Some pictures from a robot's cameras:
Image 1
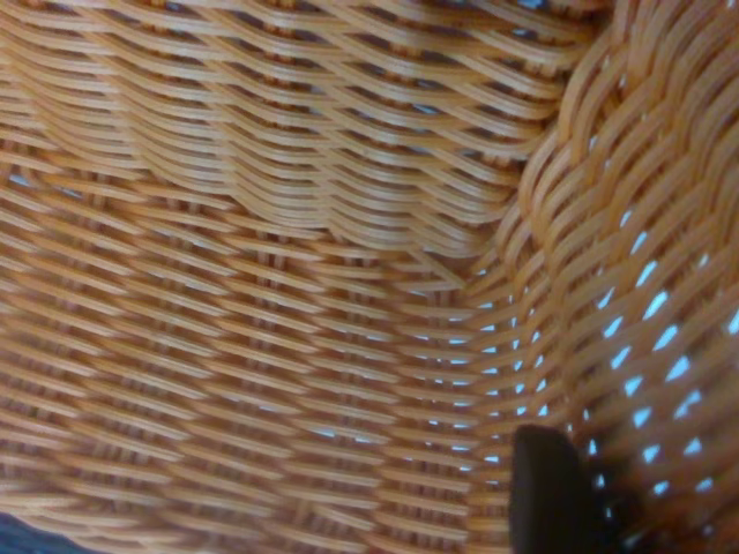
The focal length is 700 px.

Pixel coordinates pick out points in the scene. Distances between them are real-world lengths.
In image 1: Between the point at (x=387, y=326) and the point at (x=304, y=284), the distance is two centimetres.
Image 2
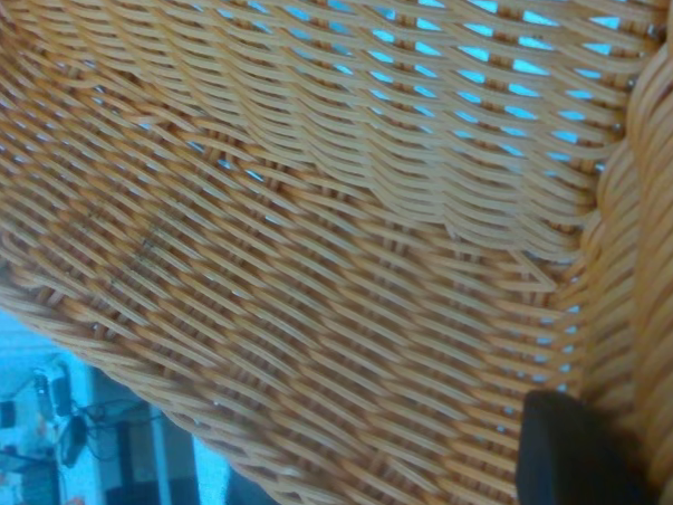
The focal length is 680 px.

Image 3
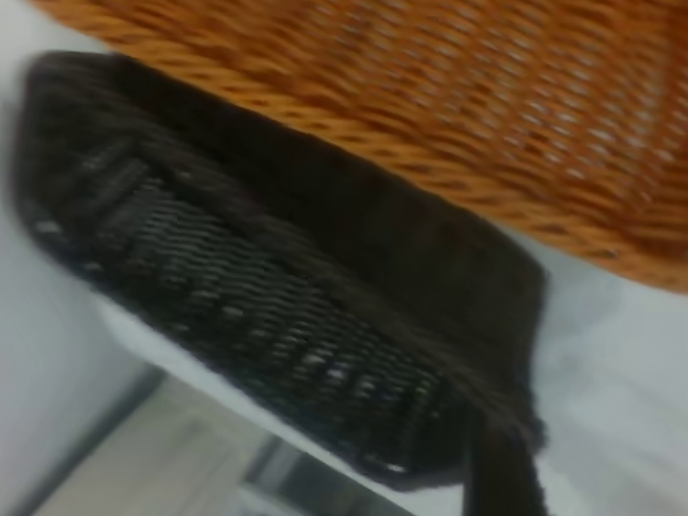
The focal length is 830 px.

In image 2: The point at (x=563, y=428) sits eleven centimetres from the camera.
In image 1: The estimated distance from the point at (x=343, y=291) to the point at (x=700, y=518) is ten centimetres.
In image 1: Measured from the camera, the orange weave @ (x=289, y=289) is seventeen centimetres away.
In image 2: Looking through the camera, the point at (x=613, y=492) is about nine centimetres away.
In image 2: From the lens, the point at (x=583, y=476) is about nine centimetres away.
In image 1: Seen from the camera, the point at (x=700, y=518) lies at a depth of nine centimetres.
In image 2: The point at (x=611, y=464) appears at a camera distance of ten centimetres.
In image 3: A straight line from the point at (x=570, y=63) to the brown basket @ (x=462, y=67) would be three centimetres long.
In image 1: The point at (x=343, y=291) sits seventeen centimetres from the camera.
